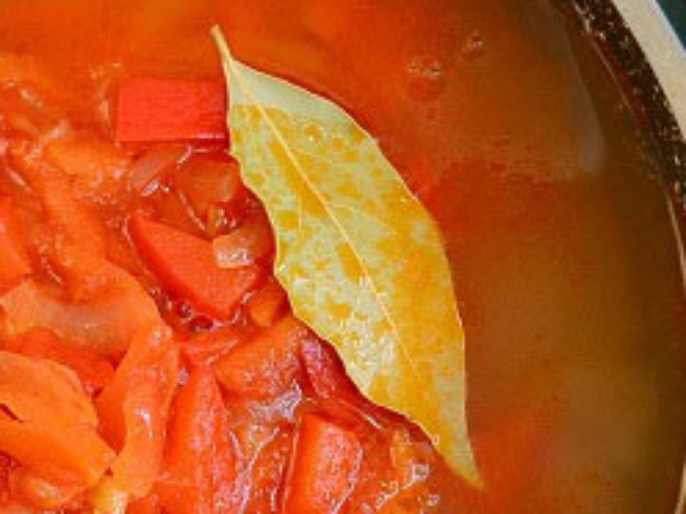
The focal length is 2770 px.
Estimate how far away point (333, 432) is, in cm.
36.0
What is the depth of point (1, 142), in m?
0.367
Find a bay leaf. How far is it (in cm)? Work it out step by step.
Location: (352, 250)
Edges: (214, 29), (474, 482)
Size in the image = √((474 - 214)² + (482 - 29)²) = 522 px
Physical size ≈ 6.8 cm
Depth = focal length · physical size / size in the image = 2770 · 6.8 / 522 = 36.1 cm
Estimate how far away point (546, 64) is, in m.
0.367
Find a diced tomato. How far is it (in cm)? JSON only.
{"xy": [203, 460], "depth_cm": 35.6}
